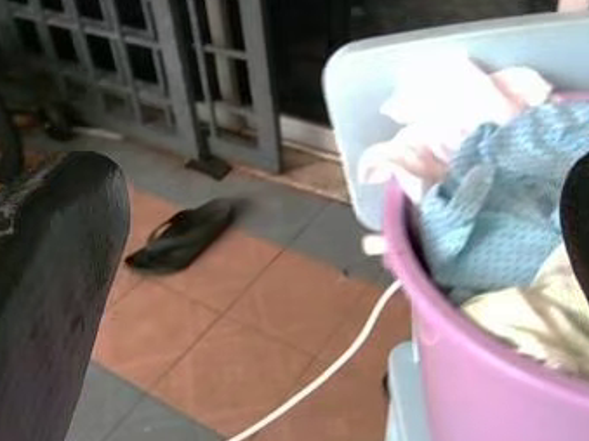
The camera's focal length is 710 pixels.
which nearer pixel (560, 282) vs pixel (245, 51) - Pixel (560, 282).
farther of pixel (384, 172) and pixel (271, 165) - Pixel (271, 165).
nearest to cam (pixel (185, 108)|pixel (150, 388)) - Pixel (150, 388).
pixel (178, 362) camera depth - 1.17 meters.
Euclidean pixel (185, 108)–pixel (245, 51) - 0.22 meters.
